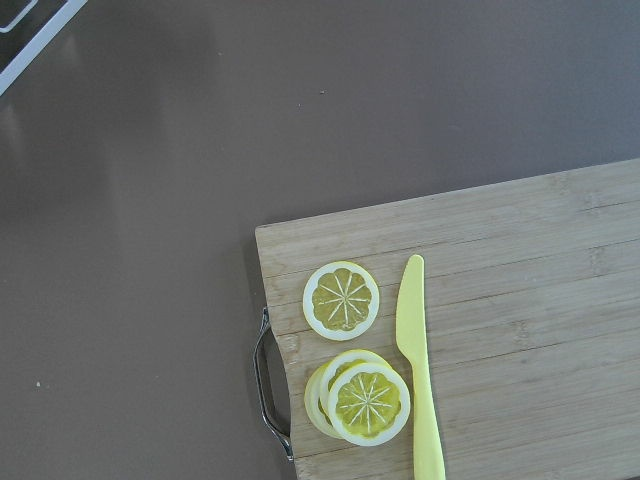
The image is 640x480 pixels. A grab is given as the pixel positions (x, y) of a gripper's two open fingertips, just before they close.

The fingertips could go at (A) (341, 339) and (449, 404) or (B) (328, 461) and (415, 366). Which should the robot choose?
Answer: B

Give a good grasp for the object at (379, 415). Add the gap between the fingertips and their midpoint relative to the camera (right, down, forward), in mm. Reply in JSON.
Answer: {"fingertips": [[348, 340], [362, 450]], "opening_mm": 74, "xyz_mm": [24, 106, 323]}

